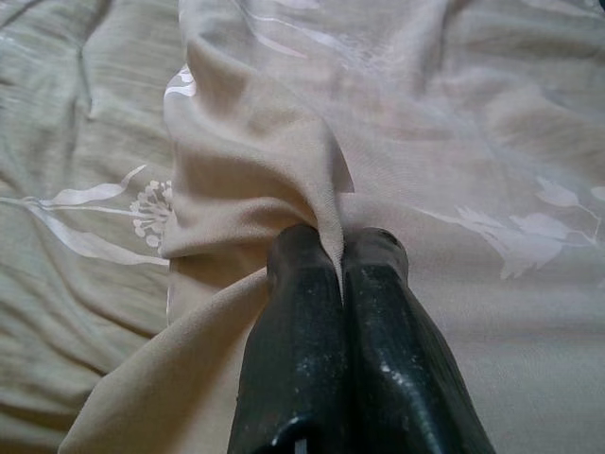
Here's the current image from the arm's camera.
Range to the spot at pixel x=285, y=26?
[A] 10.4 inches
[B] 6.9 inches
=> [A] 10.4 inches
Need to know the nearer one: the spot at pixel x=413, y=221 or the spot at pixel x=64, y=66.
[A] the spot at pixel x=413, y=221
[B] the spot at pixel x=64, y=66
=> [A] the spot at pixel x=413, y=221
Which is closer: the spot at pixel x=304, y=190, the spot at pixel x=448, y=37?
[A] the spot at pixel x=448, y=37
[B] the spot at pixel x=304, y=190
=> [B] the spot at pixel x=304, y=190
